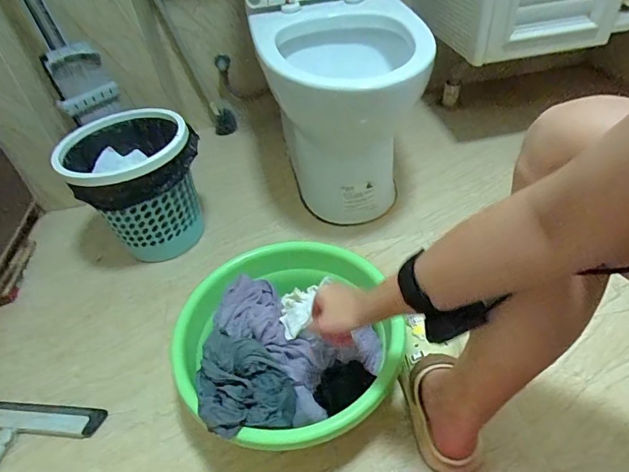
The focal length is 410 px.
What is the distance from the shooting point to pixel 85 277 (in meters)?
0.94

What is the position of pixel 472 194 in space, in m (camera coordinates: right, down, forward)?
(0.390, -0.101, 1.019)

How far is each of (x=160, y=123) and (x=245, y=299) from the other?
495 millimetres

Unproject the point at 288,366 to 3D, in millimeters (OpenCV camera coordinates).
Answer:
(-38, 195, 617)

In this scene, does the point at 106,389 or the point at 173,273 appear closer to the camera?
the point at 106,389

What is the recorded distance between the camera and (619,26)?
104.3 centimetres

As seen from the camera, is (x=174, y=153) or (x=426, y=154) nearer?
(x=174, y=153)

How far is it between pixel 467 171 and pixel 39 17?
41.33 inches

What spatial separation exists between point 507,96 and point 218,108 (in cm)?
95.6

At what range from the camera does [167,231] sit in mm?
907

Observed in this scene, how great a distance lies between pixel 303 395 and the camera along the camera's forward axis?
0.59m

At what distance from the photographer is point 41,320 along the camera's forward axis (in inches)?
33.96

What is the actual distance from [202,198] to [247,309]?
456mm

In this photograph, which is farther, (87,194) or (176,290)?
(176,290)

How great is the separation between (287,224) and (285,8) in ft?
1.63

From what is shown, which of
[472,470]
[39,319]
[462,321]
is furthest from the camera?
[39,319]

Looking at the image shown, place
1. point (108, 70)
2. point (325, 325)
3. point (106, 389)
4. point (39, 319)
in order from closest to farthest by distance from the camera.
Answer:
1. point (325, 325)
2. point (106, 389)
3. point (39, 319)
4. point (108, 70)

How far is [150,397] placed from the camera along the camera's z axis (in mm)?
718

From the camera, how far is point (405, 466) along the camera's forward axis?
1.961ft

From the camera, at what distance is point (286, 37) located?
90.2cm

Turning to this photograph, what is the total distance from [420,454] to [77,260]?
84.0cm

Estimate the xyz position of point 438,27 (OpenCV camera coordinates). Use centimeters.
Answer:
(30.9, -51.9, 102.9)

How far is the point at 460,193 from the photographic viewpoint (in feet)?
3.35
